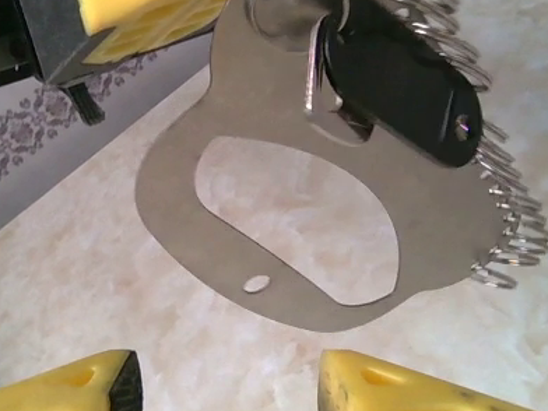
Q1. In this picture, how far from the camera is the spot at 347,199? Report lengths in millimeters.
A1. 466

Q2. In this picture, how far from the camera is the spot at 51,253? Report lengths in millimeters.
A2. 608

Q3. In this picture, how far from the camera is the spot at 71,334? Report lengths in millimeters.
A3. 501

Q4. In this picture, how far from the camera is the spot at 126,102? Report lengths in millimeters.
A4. 767

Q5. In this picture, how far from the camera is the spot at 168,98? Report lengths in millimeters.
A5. 741

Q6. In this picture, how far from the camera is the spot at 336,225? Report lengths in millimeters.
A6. 453

